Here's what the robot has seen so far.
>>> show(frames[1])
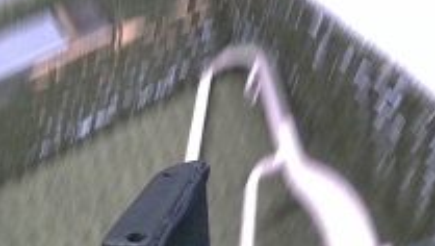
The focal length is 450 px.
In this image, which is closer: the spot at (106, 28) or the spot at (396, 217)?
Looks like the spot at (396, 217).
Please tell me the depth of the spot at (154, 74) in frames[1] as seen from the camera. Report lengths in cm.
Roughly 35.6 cm from the viewpoint.
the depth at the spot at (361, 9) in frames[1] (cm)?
Roughly 39.9 cm from the viewpoint.
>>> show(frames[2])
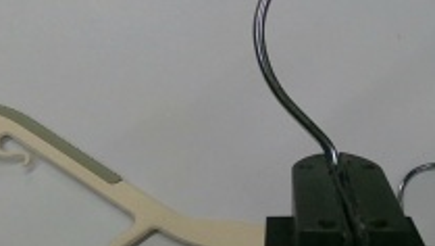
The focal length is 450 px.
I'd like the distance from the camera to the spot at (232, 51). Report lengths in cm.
That's 26.7 cm.
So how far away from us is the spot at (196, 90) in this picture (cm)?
Approximately 24.8 cm.
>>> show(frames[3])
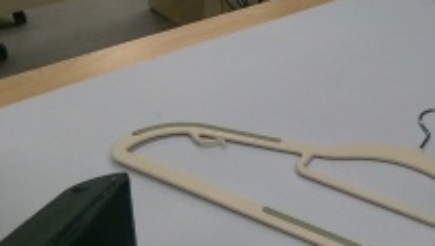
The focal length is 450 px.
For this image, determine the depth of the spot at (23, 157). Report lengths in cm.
About 37.1 cm.
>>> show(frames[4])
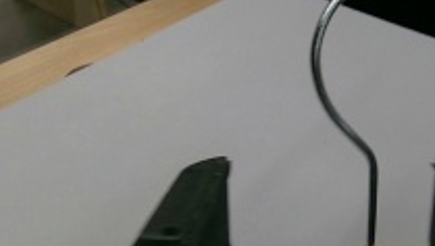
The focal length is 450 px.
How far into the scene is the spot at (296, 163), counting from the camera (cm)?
I'd say 31.7 cm.
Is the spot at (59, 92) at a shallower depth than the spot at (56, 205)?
No.
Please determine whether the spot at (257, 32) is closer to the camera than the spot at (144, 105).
No.
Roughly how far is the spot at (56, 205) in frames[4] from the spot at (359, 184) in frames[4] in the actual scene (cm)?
About 19.7 cm, straight-line.
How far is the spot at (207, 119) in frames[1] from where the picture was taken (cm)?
The depth is 34.1 cm.
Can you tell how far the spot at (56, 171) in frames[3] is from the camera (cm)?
It's about 35.3 cm away.
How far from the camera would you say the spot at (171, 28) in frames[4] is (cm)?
The depth is 47.4 cm.
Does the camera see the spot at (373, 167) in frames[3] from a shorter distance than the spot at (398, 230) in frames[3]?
No.
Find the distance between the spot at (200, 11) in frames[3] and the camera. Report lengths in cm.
That's 190.3 cm.
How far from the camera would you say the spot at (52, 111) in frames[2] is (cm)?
24.7 cm.
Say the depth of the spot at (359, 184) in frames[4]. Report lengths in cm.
Somewhere near 29.7 cm.
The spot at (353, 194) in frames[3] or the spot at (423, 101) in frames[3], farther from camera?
The spot at (423, 101) in frames[3] is the farther one.
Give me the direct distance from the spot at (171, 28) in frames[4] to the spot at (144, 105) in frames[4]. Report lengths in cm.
Looks like 12.7 cm.
